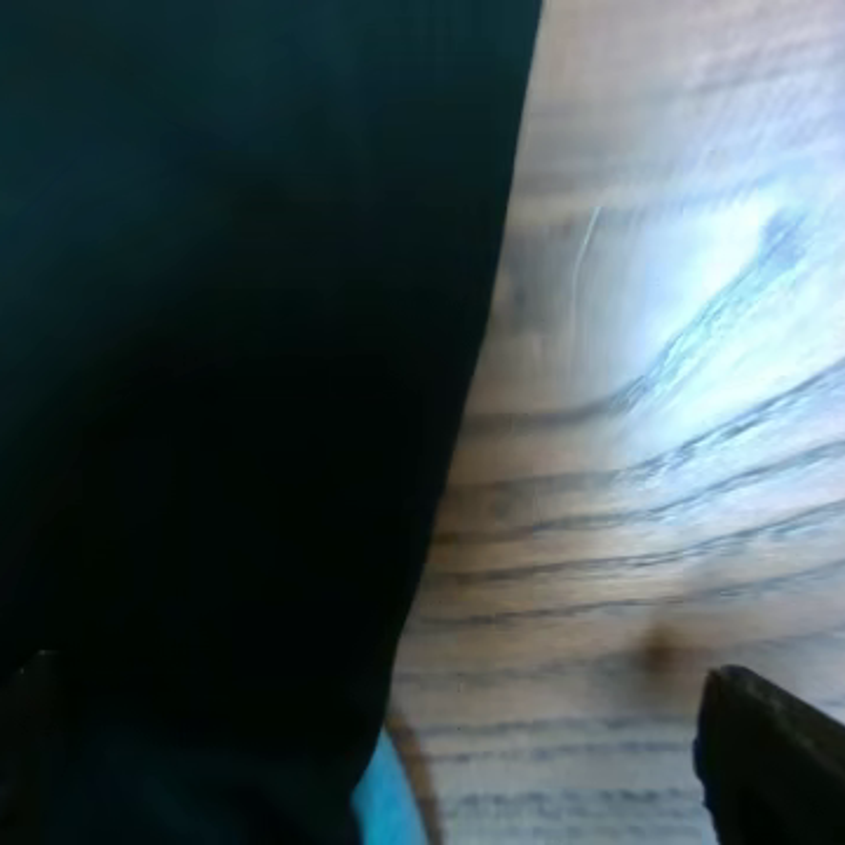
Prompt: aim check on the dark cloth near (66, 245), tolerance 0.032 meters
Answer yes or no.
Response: no

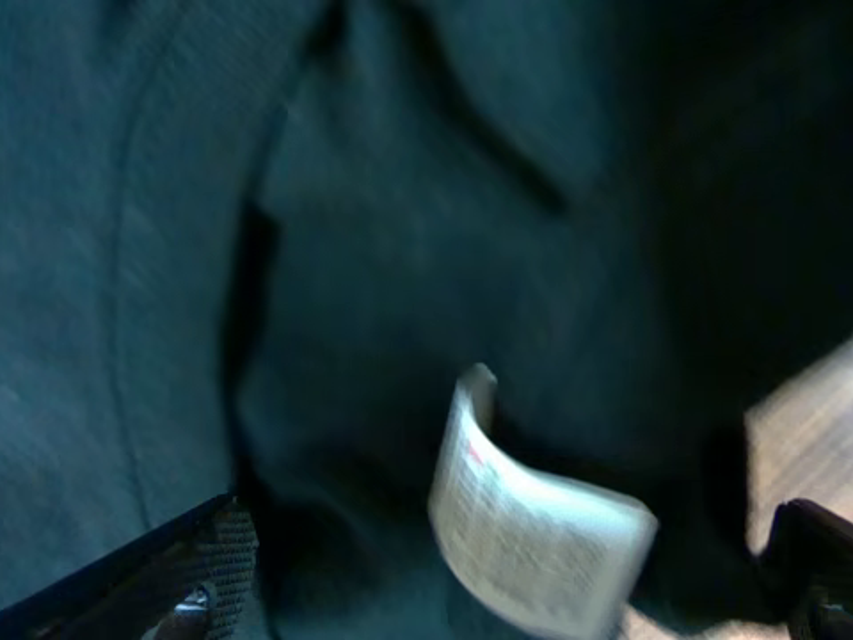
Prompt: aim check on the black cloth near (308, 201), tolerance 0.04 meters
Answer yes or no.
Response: no

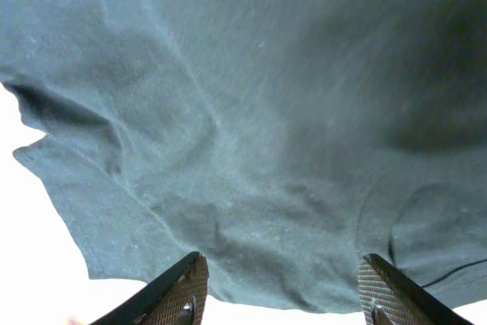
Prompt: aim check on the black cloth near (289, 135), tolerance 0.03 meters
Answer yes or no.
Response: yes

